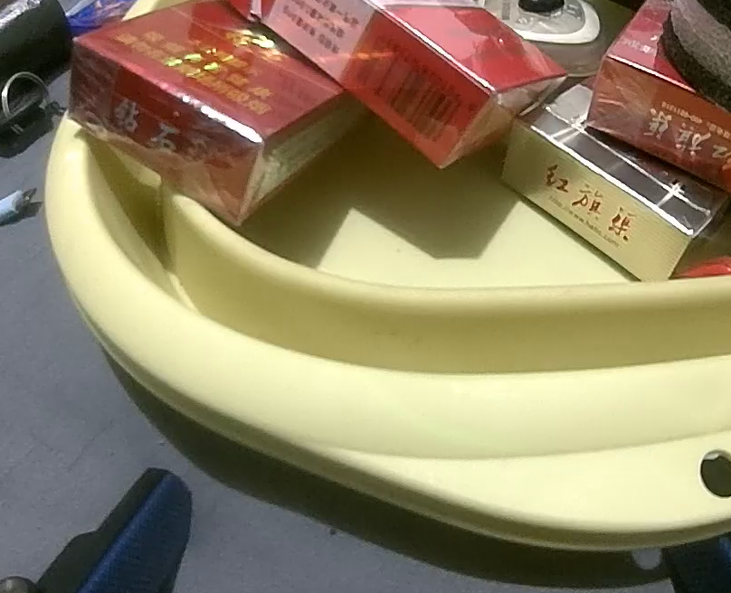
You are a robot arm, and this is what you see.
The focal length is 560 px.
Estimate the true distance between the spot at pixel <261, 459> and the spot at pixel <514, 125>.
Best guess: 10.4cm.
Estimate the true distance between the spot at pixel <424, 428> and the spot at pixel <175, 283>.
Best guess: 7.4cm.
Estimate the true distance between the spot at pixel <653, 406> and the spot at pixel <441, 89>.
Best guess: 7.4cm.
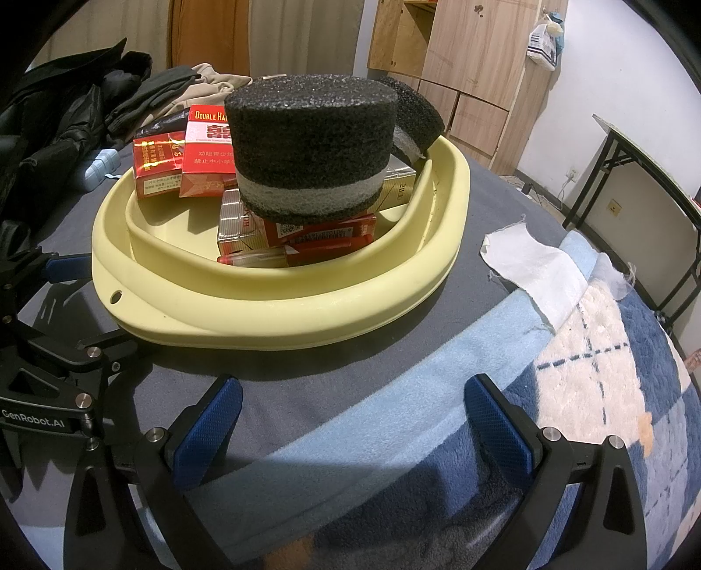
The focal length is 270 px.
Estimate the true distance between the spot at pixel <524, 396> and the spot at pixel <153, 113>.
Best guess: 55.4cm.
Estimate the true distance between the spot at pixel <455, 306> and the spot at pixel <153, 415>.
Best guess: 18.7cm.
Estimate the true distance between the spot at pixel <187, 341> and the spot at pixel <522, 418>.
Best guess: 13.4cm.
